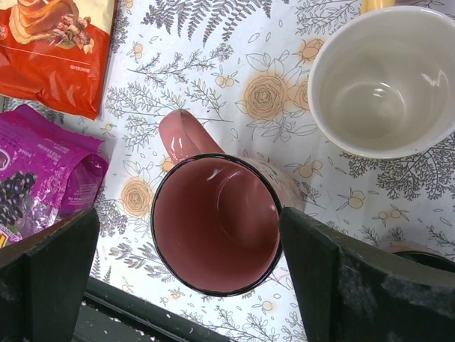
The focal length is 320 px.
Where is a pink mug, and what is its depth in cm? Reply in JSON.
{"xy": [223, 196], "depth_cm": 30.3}
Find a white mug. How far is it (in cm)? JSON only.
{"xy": [395, 79], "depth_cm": 25.2}
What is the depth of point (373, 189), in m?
0.264
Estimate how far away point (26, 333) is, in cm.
8.6
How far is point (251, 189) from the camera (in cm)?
29.4
